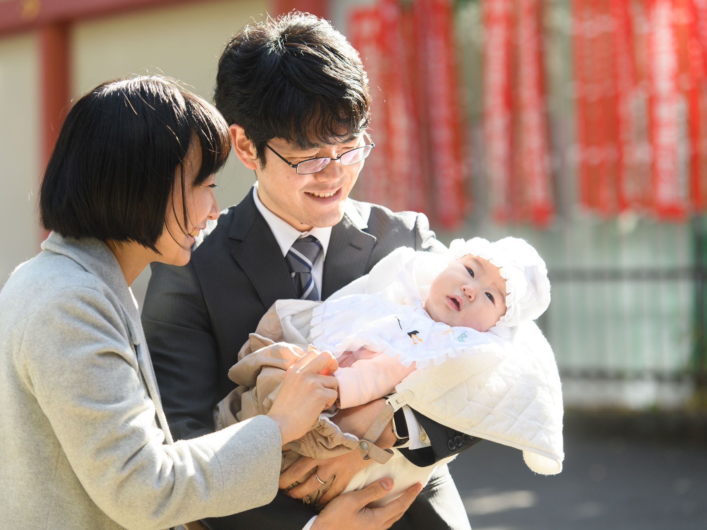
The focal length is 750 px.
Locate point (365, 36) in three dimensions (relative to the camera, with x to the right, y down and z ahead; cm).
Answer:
(10, -192, 630)

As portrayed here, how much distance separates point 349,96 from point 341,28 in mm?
5118

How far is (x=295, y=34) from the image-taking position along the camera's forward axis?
1861 millimetres

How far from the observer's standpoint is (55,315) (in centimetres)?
123

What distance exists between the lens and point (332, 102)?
5.86 feet

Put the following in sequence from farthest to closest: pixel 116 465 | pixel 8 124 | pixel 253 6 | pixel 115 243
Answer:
pixel 8 124 > pixel 253 6 > pixel 115 243 > pixel 116 465

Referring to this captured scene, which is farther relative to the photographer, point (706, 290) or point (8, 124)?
point (8, 124)

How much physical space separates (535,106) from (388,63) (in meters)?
1.27

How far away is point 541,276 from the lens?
1996mm

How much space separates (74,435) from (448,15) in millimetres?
5584

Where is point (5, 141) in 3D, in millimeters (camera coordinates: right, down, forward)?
(-3891, -1385, 8295)

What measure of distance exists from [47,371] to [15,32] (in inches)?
318

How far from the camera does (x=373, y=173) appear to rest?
244 inches

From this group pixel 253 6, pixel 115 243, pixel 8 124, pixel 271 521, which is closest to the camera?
pixel 115 243

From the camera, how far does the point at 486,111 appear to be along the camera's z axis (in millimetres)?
5983

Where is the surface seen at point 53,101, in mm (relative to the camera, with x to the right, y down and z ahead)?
(-3145, -1717, 7792)

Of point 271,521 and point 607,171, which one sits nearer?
point 271,521

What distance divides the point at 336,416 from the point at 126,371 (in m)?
0.59

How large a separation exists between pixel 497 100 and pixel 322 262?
4.26m

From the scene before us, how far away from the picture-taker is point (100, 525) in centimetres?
135

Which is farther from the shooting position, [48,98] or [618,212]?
[48,98]

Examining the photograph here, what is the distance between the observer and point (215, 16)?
7186 mm

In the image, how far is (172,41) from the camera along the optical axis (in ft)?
24.3
